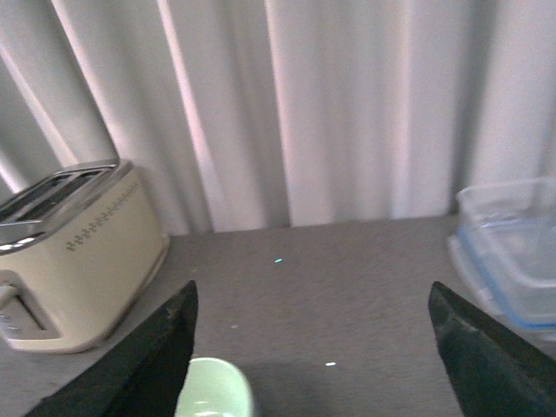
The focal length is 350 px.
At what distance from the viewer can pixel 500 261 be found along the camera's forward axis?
0.392 m

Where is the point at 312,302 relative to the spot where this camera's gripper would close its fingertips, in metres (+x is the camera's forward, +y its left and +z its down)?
(0.356, -0.037, 0.096)

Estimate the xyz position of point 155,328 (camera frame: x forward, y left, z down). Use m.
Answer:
(0.077, 0.028, 0.026)

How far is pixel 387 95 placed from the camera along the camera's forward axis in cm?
49.7

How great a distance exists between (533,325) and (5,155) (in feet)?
2.584

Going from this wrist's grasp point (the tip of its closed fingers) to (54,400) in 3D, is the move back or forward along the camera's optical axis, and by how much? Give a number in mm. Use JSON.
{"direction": "back", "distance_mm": 42}

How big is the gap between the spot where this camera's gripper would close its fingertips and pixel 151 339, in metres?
0.044

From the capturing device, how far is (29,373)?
1.428ft

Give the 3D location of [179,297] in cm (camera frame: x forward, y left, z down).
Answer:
(8.9, 2.6, 2.2)

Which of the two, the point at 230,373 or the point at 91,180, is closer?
the point at 230,373

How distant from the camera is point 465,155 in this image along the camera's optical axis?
1.765ft

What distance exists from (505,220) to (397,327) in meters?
0.267

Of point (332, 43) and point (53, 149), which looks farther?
point (53, 149)

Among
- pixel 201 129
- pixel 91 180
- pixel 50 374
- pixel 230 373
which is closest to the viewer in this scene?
pixel 230 373

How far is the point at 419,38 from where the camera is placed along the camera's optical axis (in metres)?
0.443

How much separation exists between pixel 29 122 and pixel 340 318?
563 millimetres

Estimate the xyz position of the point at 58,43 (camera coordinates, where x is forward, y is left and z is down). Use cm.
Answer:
(49.6, 31.8, -24.5)

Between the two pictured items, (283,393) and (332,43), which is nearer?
(283,393)

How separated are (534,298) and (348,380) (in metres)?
0.209

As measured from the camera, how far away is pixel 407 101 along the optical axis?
490mm

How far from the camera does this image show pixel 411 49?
451mm

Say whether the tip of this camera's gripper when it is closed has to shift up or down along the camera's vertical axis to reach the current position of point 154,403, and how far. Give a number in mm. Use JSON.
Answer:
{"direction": "down", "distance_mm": 18}

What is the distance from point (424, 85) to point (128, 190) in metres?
0.449

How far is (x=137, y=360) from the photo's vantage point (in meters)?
0.068

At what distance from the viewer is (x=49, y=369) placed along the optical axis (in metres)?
0.435

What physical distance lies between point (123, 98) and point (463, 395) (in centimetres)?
55.7

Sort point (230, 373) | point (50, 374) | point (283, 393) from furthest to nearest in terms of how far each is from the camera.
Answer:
point (50, 374) > point (283, 393) > point (230, 373)
